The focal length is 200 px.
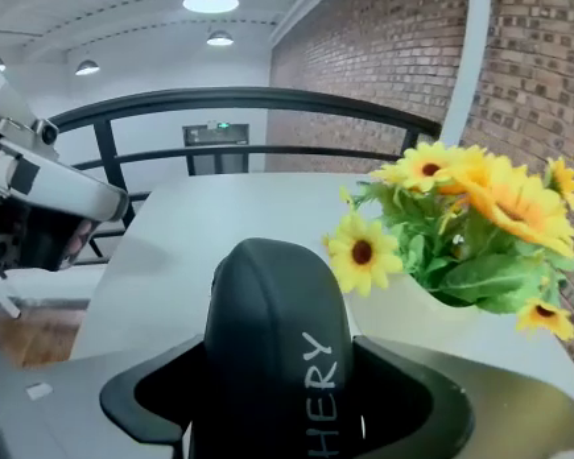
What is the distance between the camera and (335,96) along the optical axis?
723 mm

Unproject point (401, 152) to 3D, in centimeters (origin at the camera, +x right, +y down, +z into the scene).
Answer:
(62.5, -42.2, 97.4)

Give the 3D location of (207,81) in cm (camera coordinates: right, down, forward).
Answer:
(-205.7, -399.0, 440.6)

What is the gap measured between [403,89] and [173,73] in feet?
18.370

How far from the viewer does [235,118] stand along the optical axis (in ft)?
17.153

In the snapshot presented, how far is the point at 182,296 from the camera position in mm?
183

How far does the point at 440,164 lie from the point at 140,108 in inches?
33.29

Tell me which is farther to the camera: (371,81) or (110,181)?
(371,81)

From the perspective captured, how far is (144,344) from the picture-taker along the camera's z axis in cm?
13.5

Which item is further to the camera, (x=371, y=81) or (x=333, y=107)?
(x=371, y=81)

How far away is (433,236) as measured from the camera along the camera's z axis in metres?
0.111

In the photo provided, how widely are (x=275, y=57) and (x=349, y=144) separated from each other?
459.3 cm

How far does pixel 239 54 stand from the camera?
4297 millimetres

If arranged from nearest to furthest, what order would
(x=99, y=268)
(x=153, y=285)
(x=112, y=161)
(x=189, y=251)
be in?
(x=153, y=285) → (x=189, y=251) → (x=112, y=161) → (x=99, y=268)

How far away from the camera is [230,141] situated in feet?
19.071

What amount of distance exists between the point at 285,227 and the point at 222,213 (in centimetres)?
11.1

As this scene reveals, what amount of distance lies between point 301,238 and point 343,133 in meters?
1.947

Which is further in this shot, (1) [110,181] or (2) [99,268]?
(2) [99,268]

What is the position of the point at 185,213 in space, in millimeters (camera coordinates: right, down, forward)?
(-172, -29, 314)

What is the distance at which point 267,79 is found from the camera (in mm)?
4969

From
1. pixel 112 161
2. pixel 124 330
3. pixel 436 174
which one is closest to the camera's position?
pixel 436 174

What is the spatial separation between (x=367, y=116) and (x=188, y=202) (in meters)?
0.849

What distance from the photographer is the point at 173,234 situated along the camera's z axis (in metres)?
0.265
